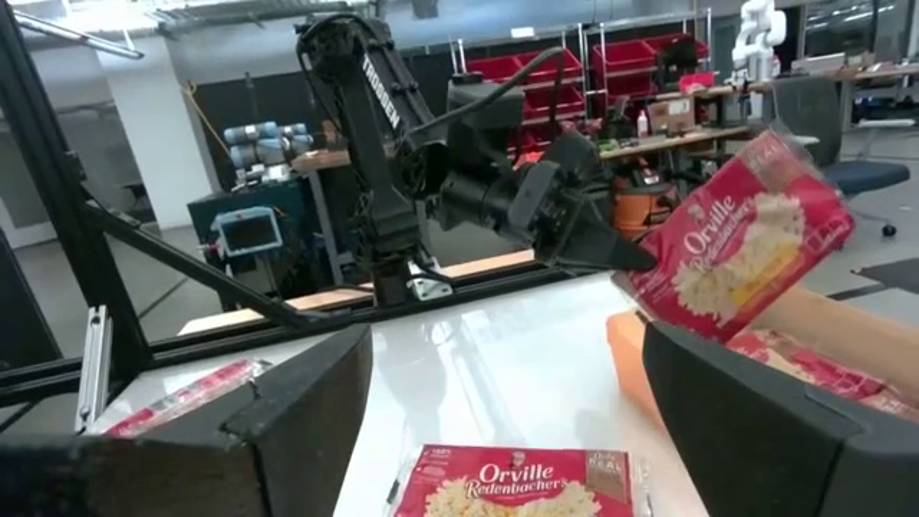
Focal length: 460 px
Operator: fingertips to the packet at (757, 224), forward component along the tool axis only? Report lengths in millimeters. Just the number.
Robot: 226
Operator: The packet at (757, 224), left or right of the fingertips, and how much? Report lengths in millimeters.
Robot: right 202
